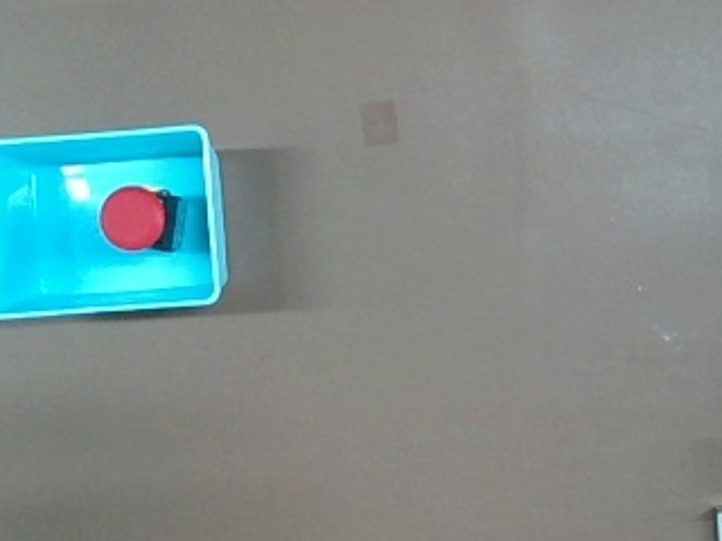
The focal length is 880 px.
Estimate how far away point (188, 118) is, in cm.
59.3
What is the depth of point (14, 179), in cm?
56.5
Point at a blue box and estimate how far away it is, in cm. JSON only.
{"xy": [41, 185], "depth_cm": 59.0}
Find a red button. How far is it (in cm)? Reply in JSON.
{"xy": [131, 217], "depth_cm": 51.9}
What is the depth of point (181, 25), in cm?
58.9
